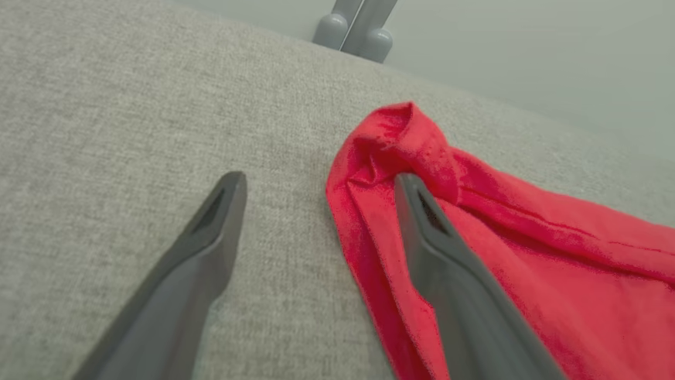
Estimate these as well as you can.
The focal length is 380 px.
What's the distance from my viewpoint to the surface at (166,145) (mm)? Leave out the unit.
121

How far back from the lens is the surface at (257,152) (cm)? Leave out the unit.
13.4

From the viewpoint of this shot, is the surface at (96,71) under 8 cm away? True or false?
false

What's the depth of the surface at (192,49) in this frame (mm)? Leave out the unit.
158

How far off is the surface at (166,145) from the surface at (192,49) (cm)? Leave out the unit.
6.0

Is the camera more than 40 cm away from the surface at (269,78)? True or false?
false

